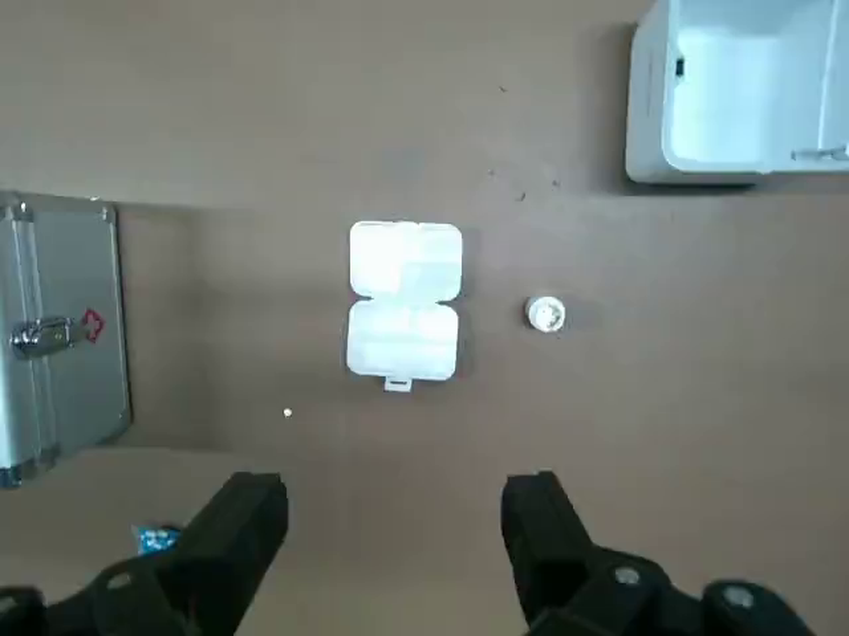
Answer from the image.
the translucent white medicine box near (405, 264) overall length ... 16.5cm
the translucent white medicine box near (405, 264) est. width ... 9.7cm
